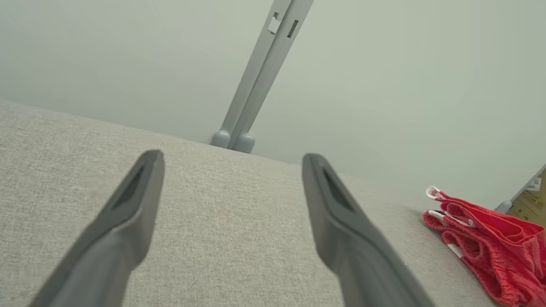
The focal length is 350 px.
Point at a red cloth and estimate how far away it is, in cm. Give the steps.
Location: (525, 276)
Edge pixels: (480, 282), (542, 228)
Apparent size = √((542 − 480)² + (282 − 228)²) = 82 px
True size ≈ 8.1 cm
Depth = focal length × true size / apparent size = 350 × 8.1 / 82 = 34.6 cm
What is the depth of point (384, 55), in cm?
69.4
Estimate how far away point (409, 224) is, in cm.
41.6
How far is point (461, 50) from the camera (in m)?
0.720
